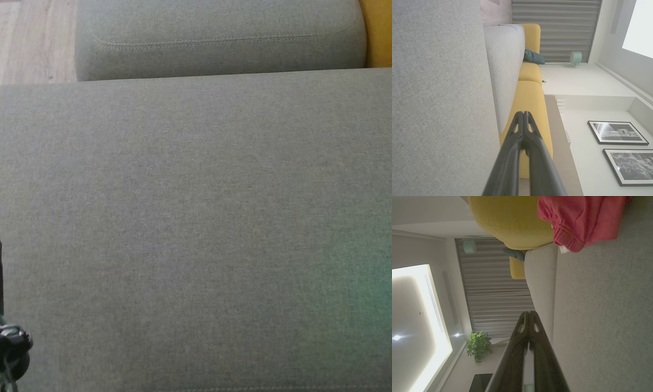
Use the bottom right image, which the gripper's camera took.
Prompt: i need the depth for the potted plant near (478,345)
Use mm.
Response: Roughly 3479 millimetres.

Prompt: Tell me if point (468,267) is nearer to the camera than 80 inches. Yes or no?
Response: No.

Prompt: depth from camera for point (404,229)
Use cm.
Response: Roughly 205.6 centimetres.

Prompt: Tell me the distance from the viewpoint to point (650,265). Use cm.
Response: Roughly 11.0 centimetres.

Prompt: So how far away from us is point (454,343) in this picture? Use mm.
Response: Roughly 3749 millimetres.

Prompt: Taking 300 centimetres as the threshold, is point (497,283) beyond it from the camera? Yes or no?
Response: Yes.

